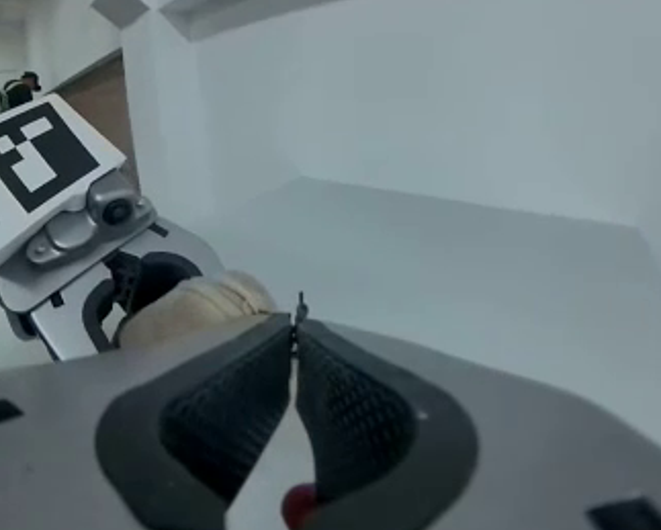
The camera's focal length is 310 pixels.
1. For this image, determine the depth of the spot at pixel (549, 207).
68.8 cm
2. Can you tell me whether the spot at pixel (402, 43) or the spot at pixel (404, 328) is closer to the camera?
The spot at pixel (404, 328)
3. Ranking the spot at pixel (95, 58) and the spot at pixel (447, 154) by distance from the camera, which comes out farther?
The spot at pixel (95, 58)
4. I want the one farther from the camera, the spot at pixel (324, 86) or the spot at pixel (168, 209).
The spot at pixel (168, 209)
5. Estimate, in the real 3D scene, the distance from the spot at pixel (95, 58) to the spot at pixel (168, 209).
140.0 cm
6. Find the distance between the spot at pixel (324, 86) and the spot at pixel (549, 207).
71.4 cm
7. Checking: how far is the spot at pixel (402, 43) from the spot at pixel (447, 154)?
31.7 cm
